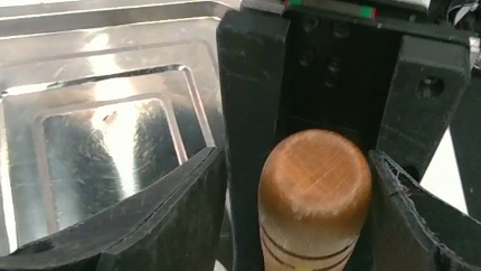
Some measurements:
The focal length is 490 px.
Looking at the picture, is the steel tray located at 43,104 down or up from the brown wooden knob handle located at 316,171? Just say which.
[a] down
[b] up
[b]
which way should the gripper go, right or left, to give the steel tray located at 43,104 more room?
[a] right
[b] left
[a]
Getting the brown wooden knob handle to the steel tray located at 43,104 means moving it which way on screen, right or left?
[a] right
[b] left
[b]
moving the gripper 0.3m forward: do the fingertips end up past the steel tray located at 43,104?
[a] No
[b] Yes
[b]
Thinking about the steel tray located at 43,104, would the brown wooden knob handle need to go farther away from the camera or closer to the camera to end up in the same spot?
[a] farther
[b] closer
[a]
